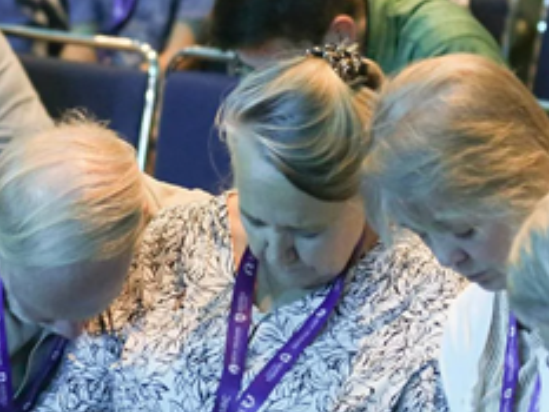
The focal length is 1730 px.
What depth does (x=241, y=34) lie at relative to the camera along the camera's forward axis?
3179 mm

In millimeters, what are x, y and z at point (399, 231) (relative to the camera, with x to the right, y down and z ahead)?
(175, 36, 2424)

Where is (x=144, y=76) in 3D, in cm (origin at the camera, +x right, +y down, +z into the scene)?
(-28, -28, 378)

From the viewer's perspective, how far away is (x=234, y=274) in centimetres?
246

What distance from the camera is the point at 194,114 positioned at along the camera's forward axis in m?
3.64

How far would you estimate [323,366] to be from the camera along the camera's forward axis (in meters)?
2.38

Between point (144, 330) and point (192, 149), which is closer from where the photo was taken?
point (144, 330)

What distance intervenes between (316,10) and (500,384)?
105cm

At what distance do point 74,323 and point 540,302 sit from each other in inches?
32.8

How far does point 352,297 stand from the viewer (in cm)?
242

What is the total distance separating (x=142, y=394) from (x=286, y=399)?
0.22 m

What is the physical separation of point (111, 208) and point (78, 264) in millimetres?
87

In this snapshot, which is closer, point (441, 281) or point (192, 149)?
point (441, 281)

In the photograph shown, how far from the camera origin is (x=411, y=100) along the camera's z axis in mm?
2221

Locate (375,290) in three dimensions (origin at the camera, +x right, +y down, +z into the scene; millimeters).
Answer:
(142, 119, 2430)

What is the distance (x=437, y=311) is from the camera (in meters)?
2.43

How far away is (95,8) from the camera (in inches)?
195

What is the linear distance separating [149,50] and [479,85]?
1.69 meters

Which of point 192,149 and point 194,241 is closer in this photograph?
point 194,241

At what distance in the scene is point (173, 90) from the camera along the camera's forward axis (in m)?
3.67

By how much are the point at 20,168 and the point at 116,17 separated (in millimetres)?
2527
